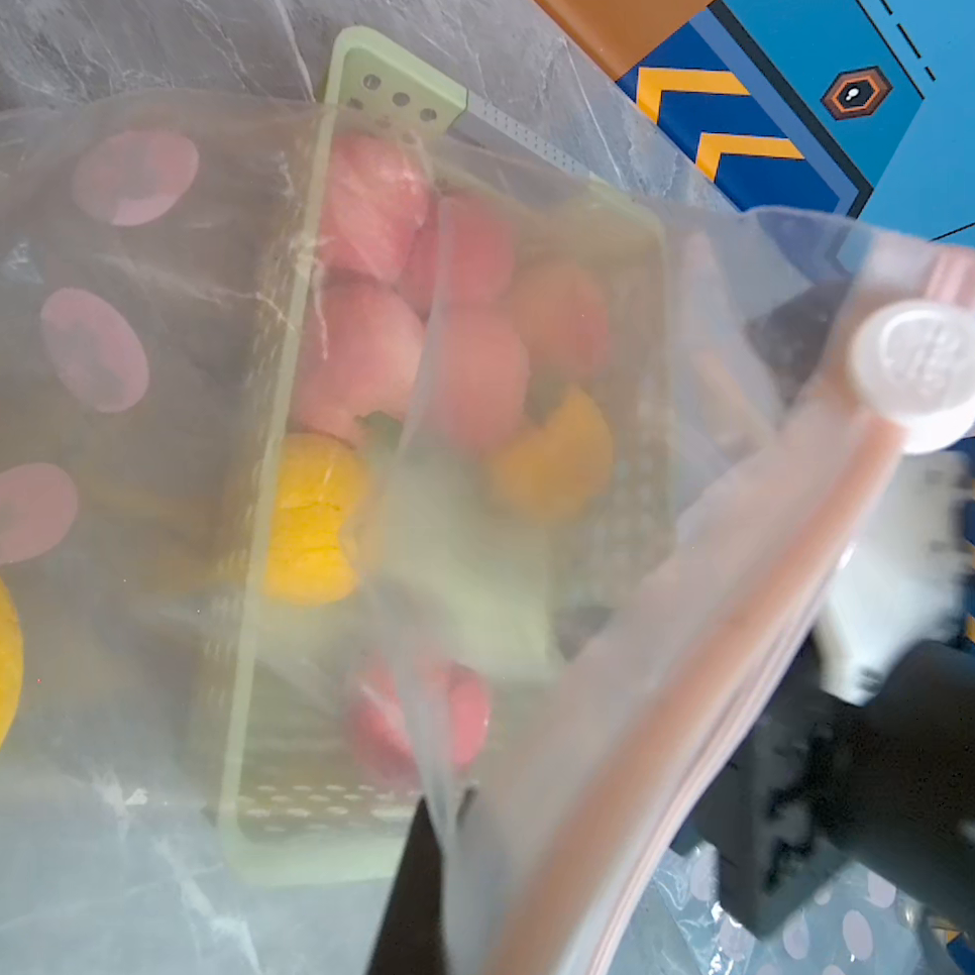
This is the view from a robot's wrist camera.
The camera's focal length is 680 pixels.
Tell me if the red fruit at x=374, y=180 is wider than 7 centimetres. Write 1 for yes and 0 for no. 0
